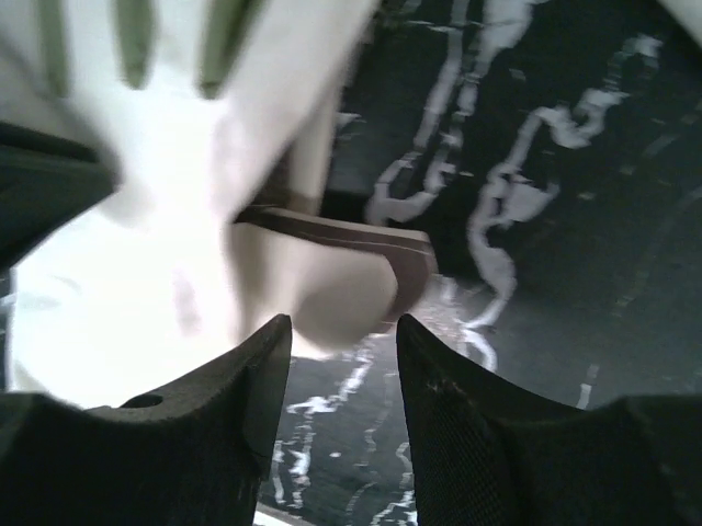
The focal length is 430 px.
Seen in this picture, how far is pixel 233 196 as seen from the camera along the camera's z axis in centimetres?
16.9

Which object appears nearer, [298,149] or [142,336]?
[298,149]

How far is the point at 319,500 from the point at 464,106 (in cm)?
20.4

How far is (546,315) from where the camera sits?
17.1 cm

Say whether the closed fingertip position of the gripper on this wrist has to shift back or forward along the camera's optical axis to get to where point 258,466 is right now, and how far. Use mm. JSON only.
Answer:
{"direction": "back", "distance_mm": 56}

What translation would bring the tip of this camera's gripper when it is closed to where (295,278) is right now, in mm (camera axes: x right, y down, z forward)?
(-18, -15, 9)

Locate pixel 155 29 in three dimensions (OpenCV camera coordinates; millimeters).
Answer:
(-70, -85, 152)

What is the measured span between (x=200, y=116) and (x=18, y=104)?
0.088 metres

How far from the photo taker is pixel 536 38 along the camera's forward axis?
14.1cm

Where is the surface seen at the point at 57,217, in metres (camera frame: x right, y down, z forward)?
(-0.113, -0.019, 0.164)

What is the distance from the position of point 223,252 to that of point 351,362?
74 mm

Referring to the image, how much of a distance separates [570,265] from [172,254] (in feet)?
0.532

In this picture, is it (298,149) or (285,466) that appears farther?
(285,466)

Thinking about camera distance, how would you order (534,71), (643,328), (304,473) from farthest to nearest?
(304,473) > (643,328) > (534,71)

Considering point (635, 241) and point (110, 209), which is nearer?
point (635, 241)

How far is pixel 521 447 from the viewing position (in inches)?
1.80

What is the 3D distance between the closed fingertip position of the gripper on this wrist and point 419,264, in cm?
3.5

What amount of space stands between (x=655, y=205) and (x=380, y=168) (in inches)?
3.89

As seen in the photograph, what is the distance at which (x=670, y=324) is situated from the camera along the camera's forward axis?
0.163m

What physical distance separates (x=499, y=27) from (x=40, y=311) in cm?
23.1

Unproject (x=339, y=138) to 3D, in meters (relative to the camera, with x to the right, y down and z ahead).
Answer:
(-0.005, -0.049, 0.163)

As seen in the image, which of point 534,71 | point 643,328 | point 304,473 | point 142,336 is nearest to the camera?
point 534,71

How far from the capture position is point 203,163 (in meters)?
0.162

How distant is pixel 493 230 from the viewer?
0.538 ft

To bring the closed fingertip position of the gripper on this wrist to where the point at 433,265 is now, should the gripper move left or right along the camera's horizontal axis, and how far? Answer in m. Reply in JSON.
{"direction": "right", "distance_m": 0.035}

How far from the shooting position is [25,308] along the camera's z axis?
20.4 cm

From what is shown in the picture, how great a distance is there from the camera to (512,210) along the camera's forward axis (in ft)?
0.526
